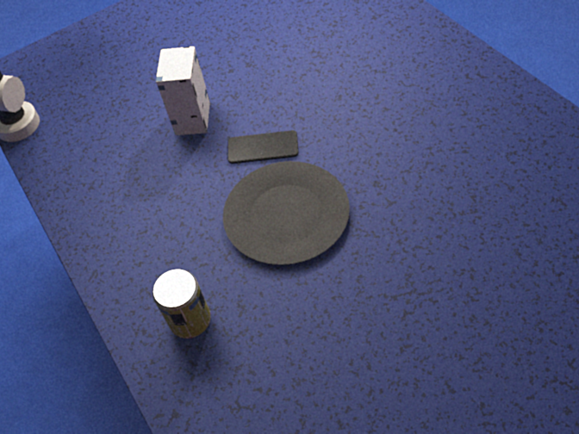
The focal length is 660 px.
[request] ok so the box located at 183,90 and the can located at 182,303, which one is further away from the camera in this shot
[reply] The box.
[request] Distance of the point at 46,413 from camera < 4 ft? (yes/no)
[reply] No.
[request] Checking: how far is the plate located at 286,213 from my camera right now? Use feet. Roughly is fine.
[reply] 4 ft.
[request] Based on this photo, what's the distance between the can located at 182,303 and the plate located at 286,213? Use feet. Roughly is fine.
[reply] 1 ft.
[request] Tell me how far into the scene the phone located at 263,146 sits, measured from the camera. Use feet. Roughly is fine.
[reply] 4 ft.
